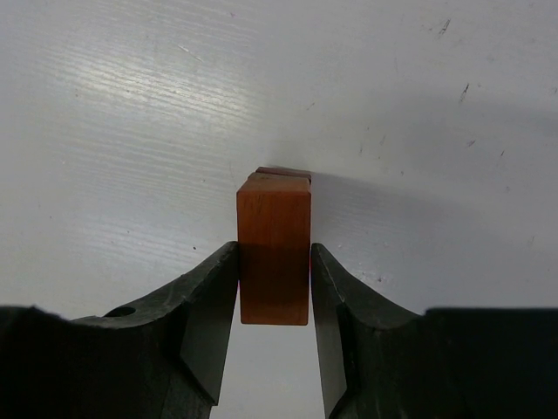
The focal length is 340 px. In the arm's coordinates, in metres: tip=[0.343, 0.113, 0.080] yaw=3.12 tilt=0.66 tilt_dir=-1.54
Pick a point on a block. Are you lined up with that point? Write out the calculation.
Block: pixel (274, 202)
Spot straight below the gripper: (273, 251)
Offset right in the image ≈ 0.002 m
Offset up in the image ≈ 0.023 m
Image right, in the arm's axes = (cos(yaw), sin(yaw)) = (cos(3.12), sin(3.12)) = (-1.000, 0.022)
Image up, in the arm's axes = (-sin(yaw), cos(yaw)) = (-0.022, -1.000)
Move = offset right * image right + offset up * image up = 0.002 * (-1.000, 0.022) + 0.023 * (-0.022, -1.000) = (-0.003, -0.023) m
New position = tip + move = (0.343, 0.113) + (-0.003, -0.023) = (0.340, 0.090) m
Length of the move = sqrt((-0.003)^2 + (-0.023)^2) = 0.023 m
Lined up (within 0.02 m)? 0.023 >= 0.02, so no
